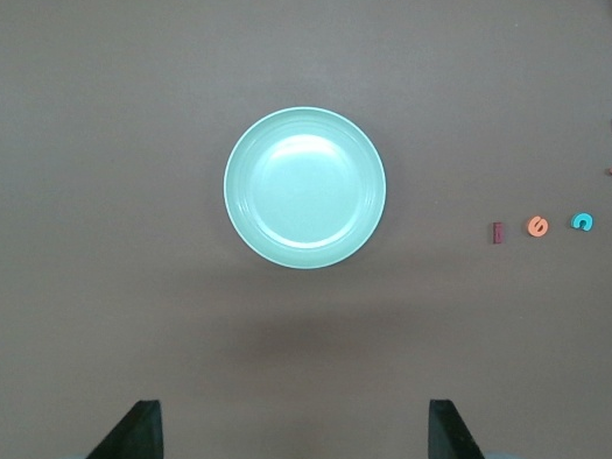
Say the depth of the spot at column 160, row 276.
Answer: 59.9 centimetres
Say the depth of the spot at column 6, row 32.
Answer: 56.0 centimetres
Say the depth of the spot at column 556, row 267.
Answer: 58.3 centimetres
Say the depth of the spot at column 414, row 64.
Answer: 55.3 centimetres
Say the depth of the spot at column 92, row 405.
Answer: 62.8 centimetres
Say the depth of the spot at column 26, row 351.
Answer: 61.8 centimetres
